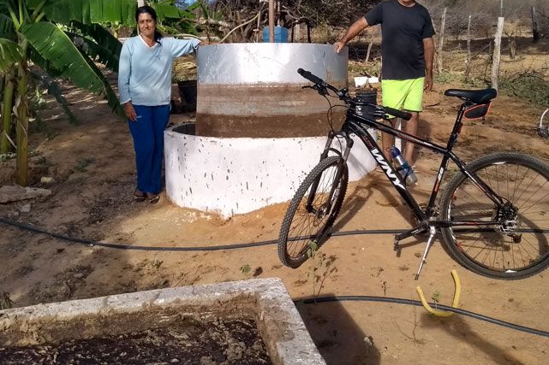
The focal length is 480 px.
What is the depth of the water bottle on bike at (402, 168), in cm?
343.4
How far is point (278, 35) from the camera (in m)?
5.17
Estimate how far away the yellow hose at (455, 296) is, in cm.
289.1
